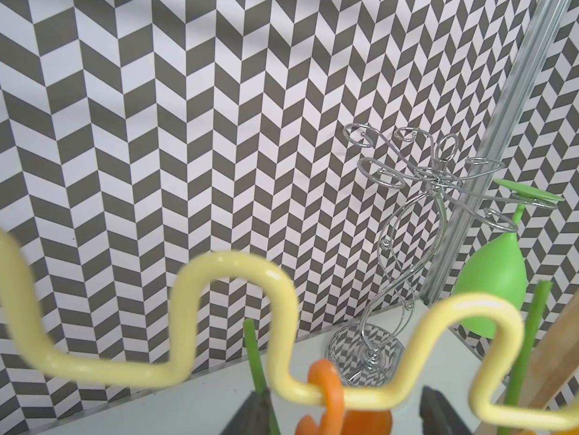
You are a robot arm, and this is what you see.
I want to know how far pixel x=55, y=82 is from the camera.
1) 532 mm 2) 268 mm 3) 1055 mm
2
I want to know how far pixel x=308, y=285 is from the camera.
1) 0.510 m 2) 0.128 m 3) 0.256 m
1
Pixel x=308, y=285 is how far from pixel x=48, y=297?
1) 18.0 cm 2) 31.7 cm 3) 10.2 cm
2
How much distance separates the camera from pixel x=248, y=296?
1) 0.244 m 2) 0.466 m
2
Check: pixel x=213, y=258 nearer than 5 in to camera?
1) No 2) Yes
2
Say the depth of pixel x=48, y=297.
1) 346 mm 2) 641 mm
1
